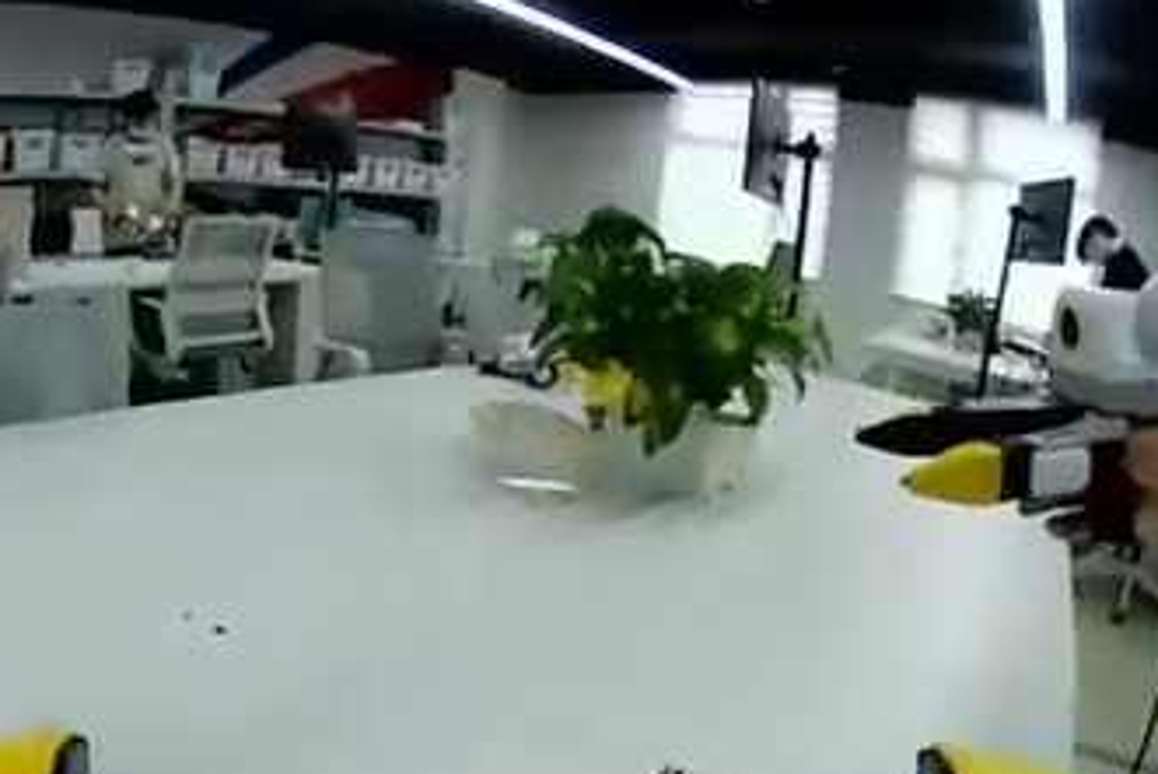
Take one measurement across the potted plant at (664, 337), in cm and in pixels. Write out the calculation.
Physical span ≈ 33.7 cm
Edges: (548, 248), (764, 415)
Span in pixels = sqrt((764 - 548)^2 + (415 - 248)^2) = 273 px
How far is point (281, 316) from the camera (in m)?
3.19
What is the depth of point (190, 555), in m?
0.61
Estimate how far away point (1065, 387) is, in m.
0.33
